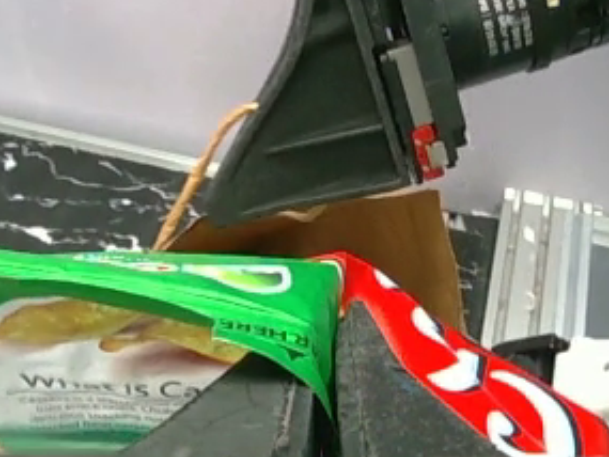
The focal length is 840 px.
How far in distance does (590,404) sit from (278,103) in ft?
1.042

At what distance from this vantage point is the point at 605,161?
29.92 inches

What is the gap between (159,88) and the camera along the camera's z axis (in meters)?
0.838

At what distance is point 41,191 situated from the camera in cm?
82.6

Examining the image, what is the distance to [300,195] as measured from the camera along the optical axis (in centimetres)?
32.0

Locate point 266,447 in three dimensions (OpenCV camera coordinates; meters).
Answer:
(-0.004, 0.020, 0.079)

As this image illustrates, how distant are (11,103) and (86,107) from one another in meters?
0.095

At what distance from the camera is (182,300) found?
0.370 feet

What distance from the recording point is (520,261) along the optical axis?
782mm

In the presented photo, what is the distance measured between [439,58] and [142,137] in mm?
659

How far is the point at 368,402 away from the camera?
0.303 ft

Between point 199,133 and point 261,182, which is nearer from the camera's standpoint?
point 261,182

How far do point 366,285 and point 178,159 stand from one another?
0.722 m

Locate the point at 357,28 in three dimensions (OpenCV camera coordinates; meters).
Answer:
(0.018, -0.067, 0.281)

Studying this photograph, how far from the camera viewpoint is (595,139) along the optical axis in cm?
74.5

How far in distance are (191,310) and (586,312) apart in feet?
2.279

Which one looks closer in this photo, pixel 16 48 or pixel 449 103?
pixel 449 103

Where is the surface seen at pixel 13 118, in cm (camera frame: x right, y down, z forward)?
(-32.1, -12.2, 93.8)

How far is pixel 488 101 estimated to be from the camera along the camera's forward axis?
747mm

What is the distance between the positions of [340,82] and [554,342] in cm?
32.2
